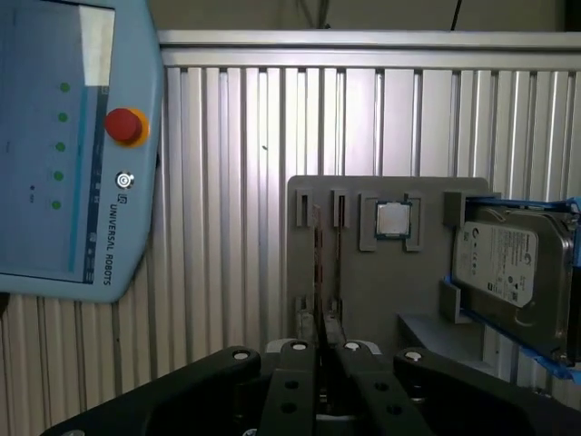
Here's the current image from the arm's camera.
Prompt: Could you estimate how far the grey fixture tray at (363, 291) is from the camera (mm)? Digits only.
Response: 371

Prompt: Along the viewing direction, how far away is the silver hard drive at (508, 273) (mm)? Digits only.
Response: 275

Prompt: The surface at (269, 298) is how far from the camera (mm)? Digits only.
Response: 380

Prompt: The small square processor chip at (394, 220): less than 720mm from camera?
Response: Yes

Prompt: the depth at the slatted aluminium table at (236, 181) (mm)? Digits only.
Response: 369

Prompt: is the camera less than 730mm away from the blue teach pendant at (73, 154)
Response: Yes

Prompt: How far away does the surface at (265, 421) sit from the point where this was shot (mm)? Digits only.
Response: 77

